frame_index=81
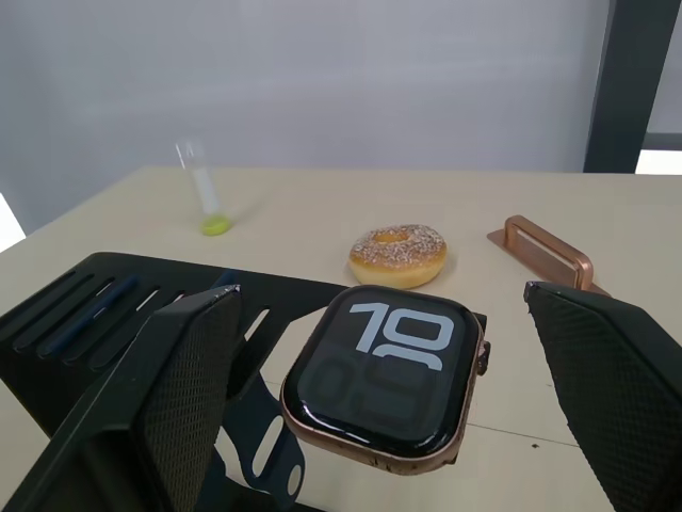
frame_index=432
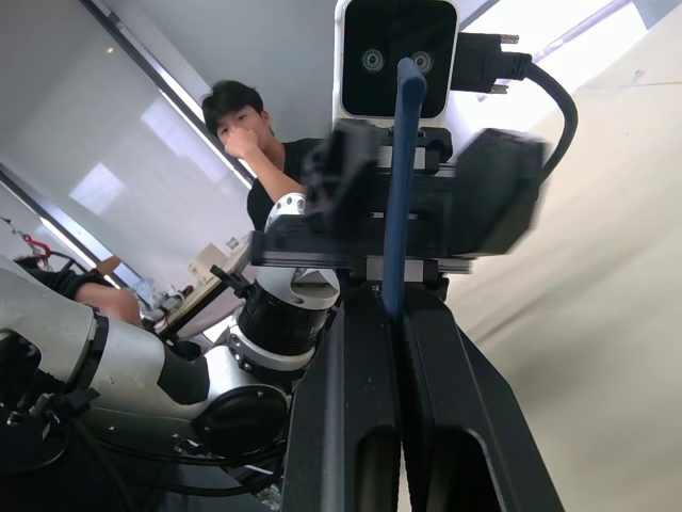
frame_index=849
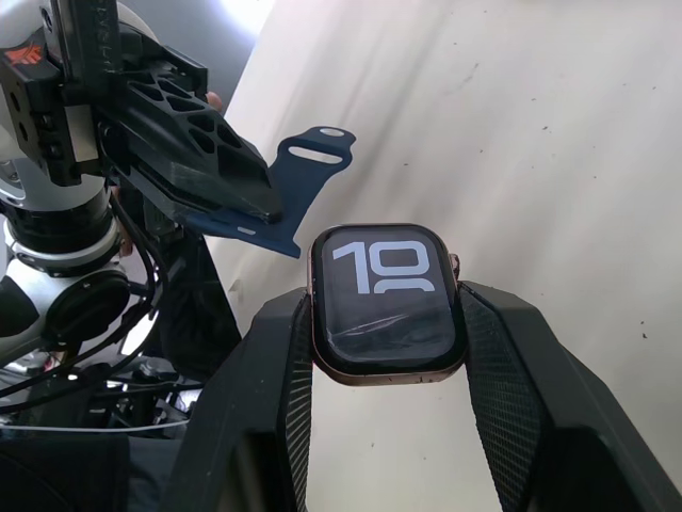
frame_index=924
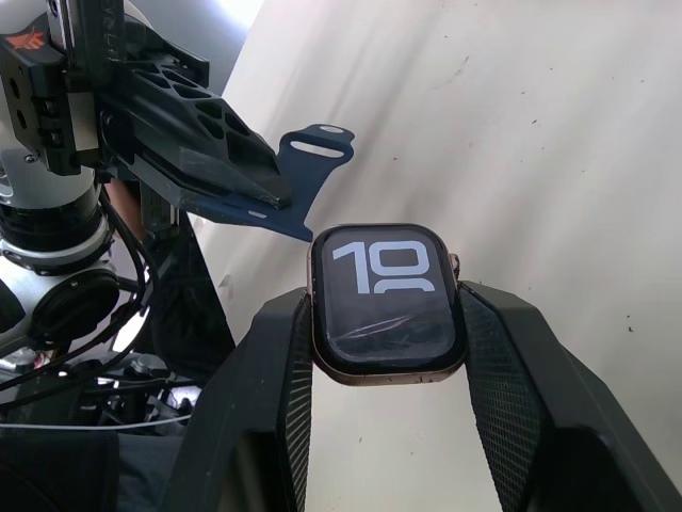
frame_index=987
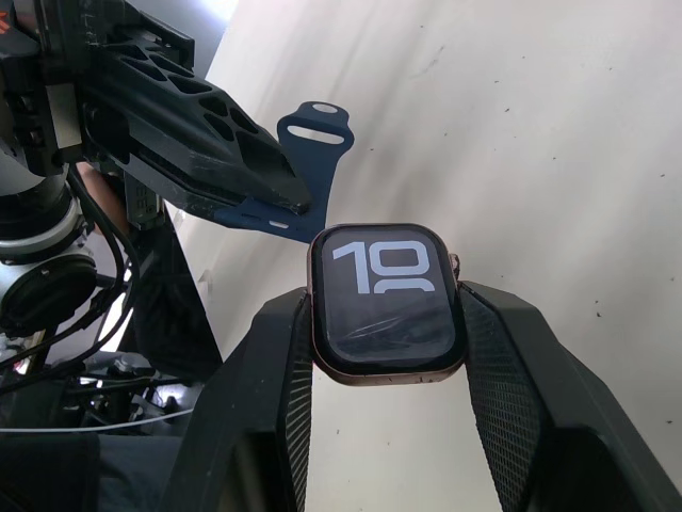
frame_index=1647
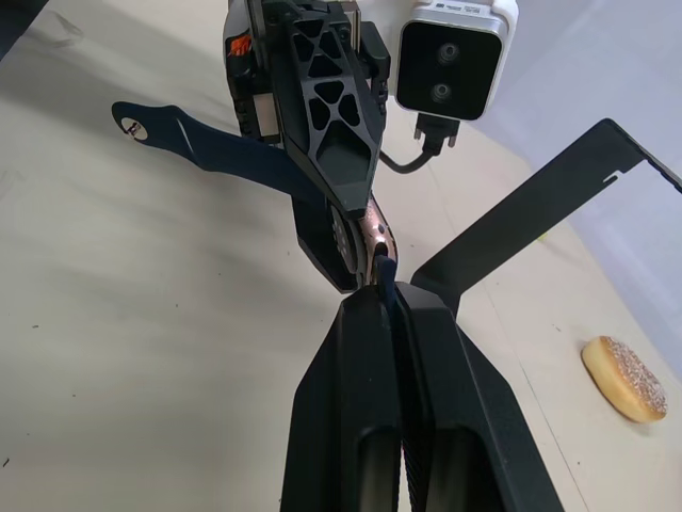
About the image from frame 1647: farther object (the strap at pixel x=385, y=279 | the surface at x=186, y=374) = surface at x=186, y=374
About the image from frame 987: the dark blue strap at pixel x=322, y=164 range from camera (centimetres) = 12.6
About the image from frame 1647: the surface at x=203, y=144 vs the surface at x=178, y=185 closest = surface at x=203, y=144
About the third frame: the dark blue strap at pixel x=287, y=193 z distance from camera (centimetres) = 12.2
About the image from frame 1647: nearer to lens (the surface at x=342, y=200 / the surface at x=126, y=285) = surface at x=342, y=200
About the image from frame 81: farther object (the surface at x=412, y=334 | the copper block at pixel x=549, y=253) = copper block at pixel x=549, y=253
